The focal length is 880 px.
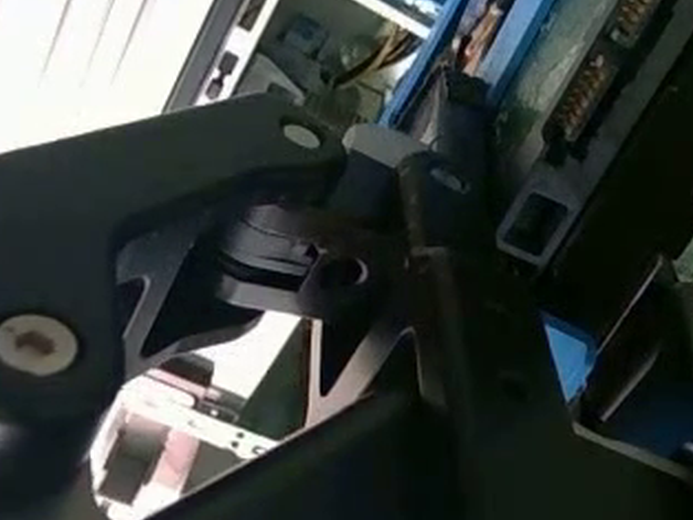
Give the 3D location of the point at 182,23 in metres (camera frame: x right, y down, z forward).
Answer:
(-0.098, -0.144, 0.542)

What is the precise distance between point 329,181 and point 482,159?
0.101 feet

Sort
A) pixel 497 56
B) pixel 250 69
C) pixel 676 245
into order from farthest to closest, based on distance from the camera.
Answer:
pixel 250 69, pixel 497 56, pixel 676 245

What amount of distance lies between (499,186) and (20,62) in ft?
1.676

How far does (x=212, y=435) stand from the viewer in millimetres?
491

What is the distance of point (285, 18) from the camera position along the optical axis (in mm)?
516

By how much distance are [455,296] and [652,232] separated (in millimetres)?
45

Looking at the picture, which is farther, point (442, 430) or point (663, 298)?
point (663, 298)

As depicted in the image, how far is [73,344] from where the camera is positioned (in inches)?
2.88

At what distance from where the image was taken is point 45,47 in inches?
22.23

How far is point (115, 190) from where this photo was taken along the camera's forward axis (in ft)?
0.296

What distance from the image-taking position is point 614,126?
11.5 cm

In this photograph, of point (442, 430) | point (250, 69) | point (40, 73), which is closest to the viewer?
point (442, 430)

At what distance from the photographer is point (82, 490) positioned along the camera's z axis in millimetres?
74

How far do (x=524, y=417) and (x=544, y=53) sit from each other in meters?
0.074

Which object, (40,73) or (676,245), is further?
(40,73)

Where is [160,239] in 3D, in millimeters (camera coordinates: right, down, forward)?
(-19, -2, 94)

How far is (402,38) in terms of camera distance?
49.7 cm

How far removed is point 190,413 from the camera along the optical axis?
48.5 cm

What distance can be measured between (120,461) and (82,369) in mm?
725

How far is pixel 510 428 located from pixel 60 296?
4.0 centimetres

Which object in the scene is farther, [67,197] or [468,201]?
[468,201]

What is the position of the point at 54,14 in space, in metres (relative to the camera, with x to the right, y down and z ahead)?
(-0.175, -0.150, 0.551)
